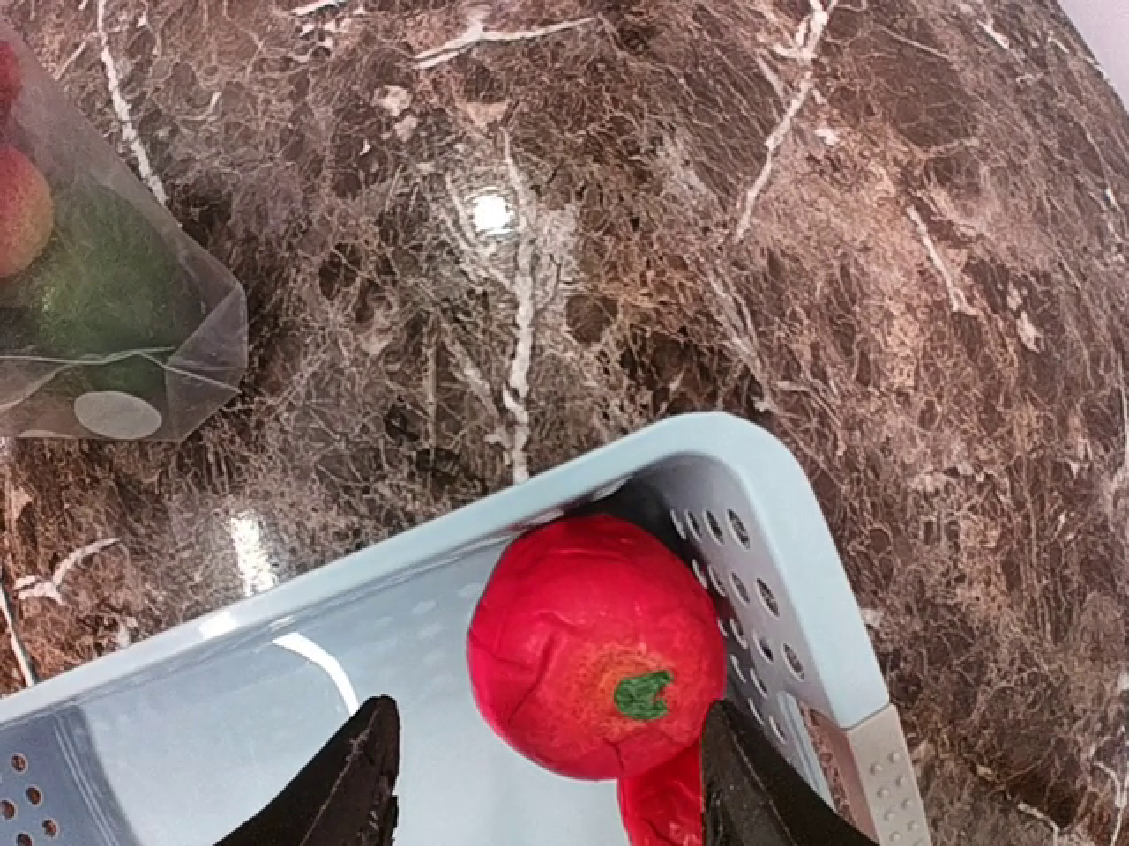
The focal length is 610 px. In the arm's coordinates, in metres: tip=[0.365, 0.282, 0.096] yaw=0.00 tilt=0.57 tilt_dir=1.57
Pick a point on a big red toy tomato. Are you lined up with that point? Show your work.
Big red toy tomato: pixel (597, 651)
Spot straight below the gripper: (551, 698)
Offset right in the picture ≈ 0.009 m
Offset up in the picture ≈ 0.009 m
Picture right, in the arm's axes = (cos(yaw), sin(yaw)) = (cos(0.00), sin(0.00)) = (1.000, 0.000)
Picture up, in the arm's axes = (-sin(yaw), cos(yaw)) = (0.000, 1.000)
Move = offset right × picture right + offset up × picture up = 0.009 × (1.000, 0.000) + 0.009 × (0.000, 1.000) = (0.009, 0.009) m
Goal = tip + move = (0.365, 0.282) + (0.009, 0.009) = (0.374, 0.291) m
Length of the move = √(0.009² + 0.009²) = 0.013 m
Lined up (within 0.02 m)? 0.013 < 0.02, so yes
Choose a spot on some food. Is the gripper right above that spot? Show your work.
Food: pixel (660, 801)
Spot straight below the gripper: (551, 698)
Offset right in the picture ≈ 0.028 m
Offset up in the picture ≈ -0.041 m
Picture right, in the arm's axes = (cos(yaw), sin(yaw)) = (cos(0.00), sin(0.00)) = (1.000, 0.000)
Picture up, in the arm's axes = (-sin(yaw), cos(yaw)) = (0.000, 1.000)
Move = offset right × picture right + offset up × picture up = 0.028 × (1.000, 0.000) + (-0.041) × (0.000, 1.000) = (0.028, -0.041) m
Goal = tip + move = (0.365, 0.282) + (0.028, -0.041) = (0.393, 0.241) m
Length of the move = √(0.028² + (-0.041)²) = 0.050 m
Lined up (within 0.02 m)? 0.050 ≥ 0.02, so no
